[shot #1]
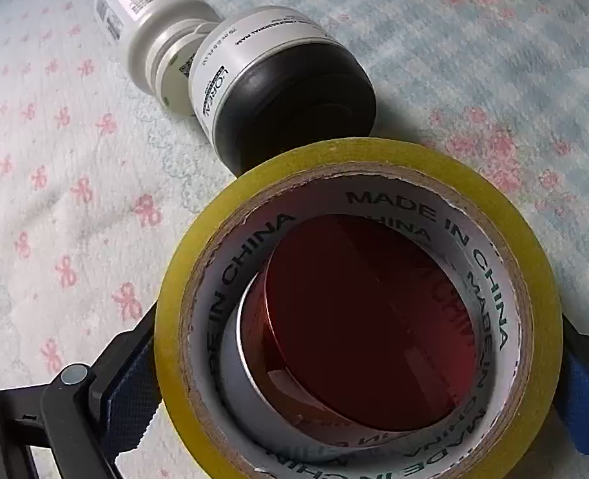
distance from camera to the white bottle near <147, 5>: 5.5 inches.
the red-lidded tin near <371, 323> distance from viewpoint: 3.0 inches.
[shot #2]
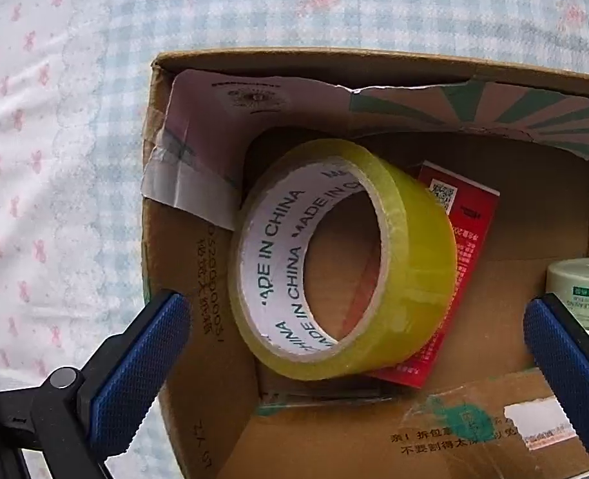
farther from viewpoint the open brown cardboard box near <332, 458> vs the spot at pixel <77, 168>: The spot at pixel <77, 168>.
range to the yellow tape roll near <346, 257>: 8.1 inches.
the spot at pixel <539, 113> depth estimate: 5.4 inches.
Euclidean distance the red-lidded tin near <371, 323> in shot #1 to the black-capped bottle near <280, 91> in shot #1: 2.6 inches.
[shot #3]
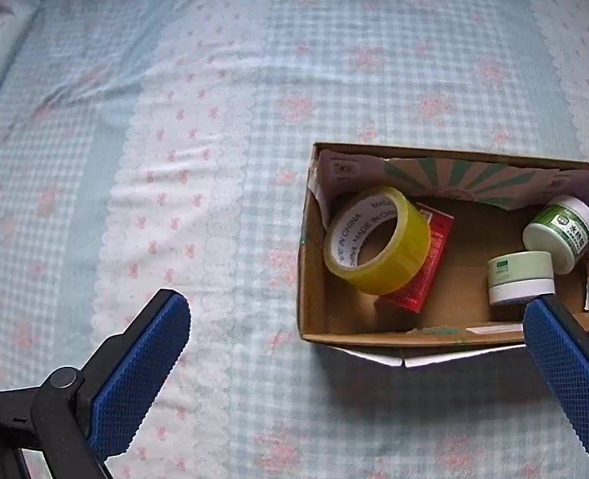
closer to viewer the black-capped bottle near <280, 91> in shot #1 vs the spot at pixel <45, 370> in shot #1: The black-capped bottle near <280, 91> in shot #1.
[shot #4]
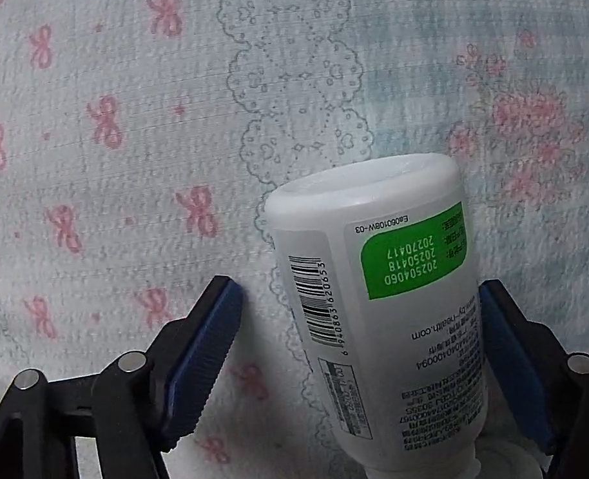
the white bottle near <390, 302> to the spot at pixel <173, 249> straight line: 2.6 inches.
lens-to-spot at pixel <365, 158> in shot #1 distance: 3.5 inches.
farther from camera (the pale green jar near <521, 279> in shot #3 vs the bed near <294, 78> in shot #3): The bed.
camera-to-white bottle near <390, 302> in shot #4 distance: 2.9 inches.
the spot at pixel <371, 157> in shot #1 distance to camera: 3.5 inches.
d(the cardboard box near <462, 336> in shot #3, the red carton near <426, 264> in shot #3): 3.2 inches.
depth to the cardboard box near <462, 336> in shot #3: 11.7 inches.
